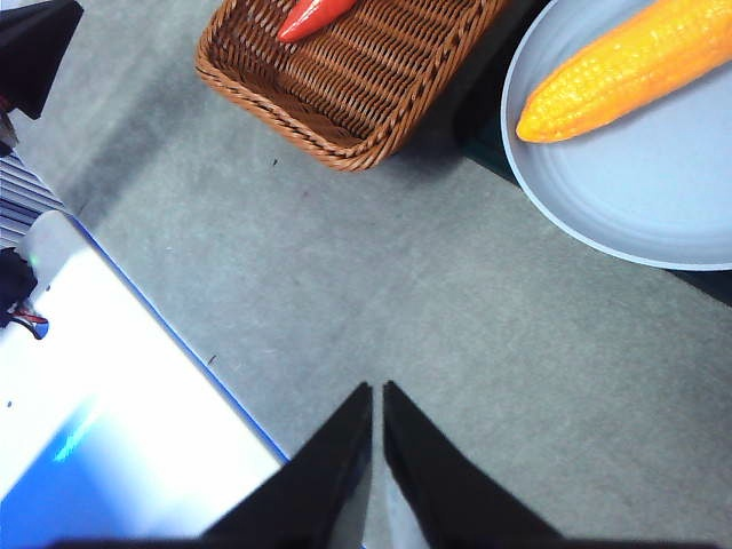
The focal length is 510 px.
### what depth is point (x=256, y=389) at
Roughly 36 cm

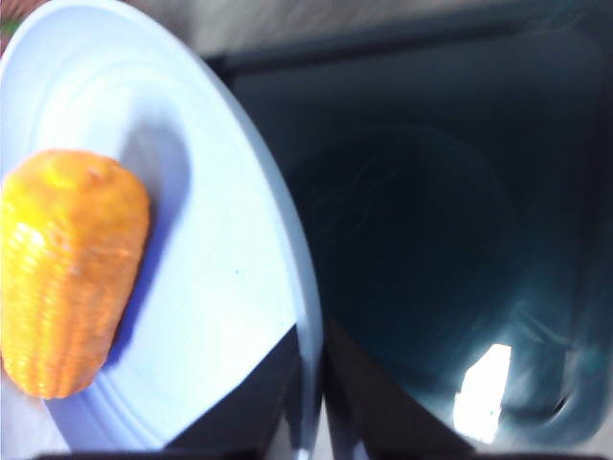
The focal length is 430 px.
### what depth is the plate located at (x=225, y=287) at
Roughly 15 cm

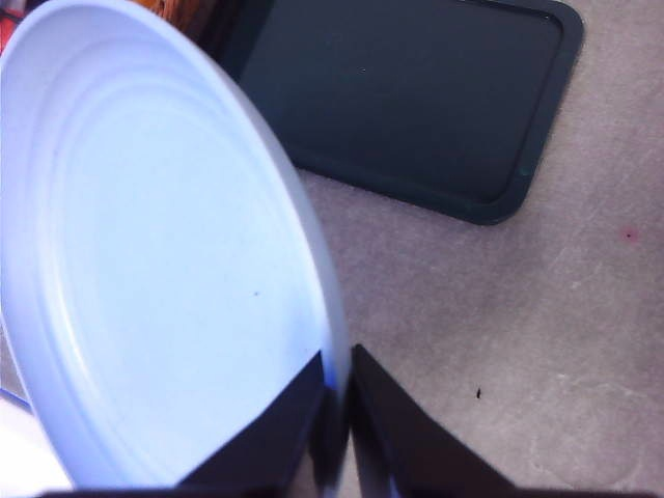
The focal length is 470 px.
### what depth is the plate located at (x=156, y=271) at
Roughly 15 cm

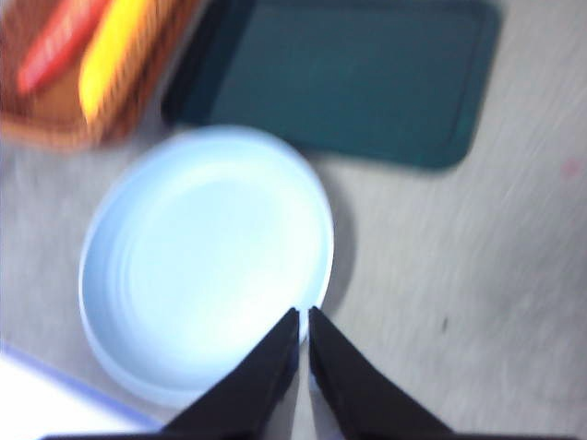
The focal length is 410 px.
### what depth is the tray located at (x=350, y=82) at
Roughly 33 cm

